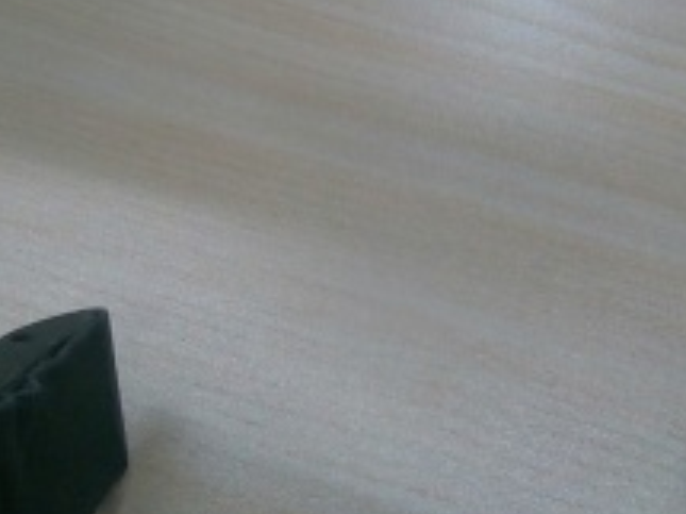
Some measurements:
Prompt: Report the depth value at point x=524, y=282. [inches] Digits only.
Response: 4.4

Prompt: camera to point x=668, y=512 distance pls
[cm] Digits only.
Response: 9.4

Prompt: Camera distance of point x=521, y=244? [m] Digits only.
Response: 0.115

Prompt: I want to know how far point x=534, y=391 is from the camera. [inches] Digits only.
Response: 4.1

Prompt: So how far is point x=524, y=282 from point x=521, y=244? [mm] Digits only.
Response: 7

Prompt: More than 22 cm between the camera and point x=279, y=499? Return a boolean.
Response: false

